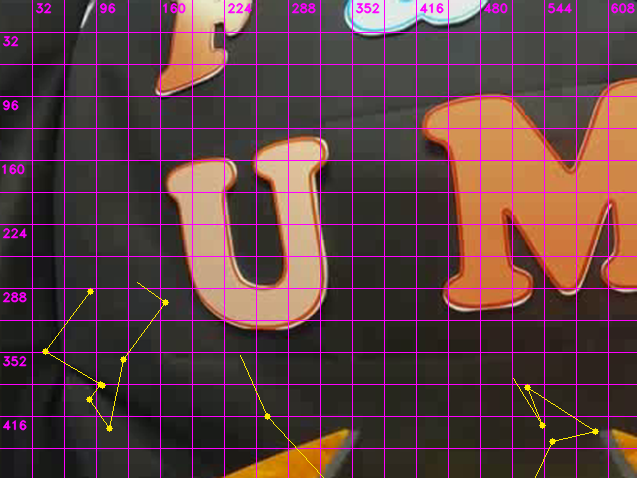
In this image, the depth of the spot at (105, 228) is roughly 1005 mm.
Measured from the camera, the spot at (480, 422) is 677 mm away.
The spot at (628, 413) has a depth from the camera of 590 mm.
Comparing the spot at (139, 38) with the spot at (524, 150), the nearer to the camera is the spot at (524, 150).
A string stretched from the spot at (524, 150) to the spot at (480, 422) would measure 465 mm.
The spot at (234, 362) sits 875 mm from the camera.
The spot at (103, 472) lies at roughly 948 mm from the camera.
